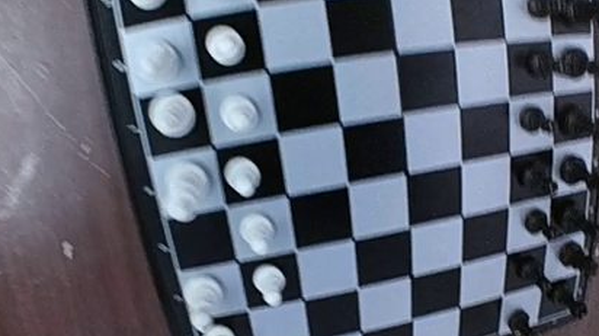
**Before the grasp: does the white pawn at x=226, y=47 fit within a 4 cm grip aperture? Write 1 for yes and 0 for no.**
1

**How far off is the white pawn at x=226, y=47 from the board at x=394, y=40? (in centimeters)**
around 8.2 cm

